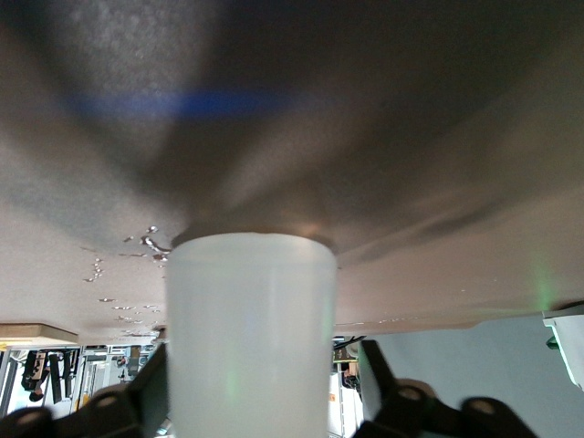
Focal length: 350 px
Input: Can you estimate how far the bottle at pixel (251,338) is from the point at (78,195)? Use cm.
Output: About 6.8 centimetres.
Input: Along the viewing direction, how far away is the bottle at pixel (251,338)? Use cm.
Output: 11.9 centimetres or so.
Input: What's the z-distance of the point at (510,112) from the camera? Use cm.
Output: Its depth is about 6.6 centimetres.
Input: What depth would a depth sensor at the camera report for the point at (92,217)? Use cm.
Output: I'd say 10.9 centimetres.
Input: Depth-wise, which is further back, the point at (78,195) or the point at (174,248)?
Output: The point at (174,248) is further away.
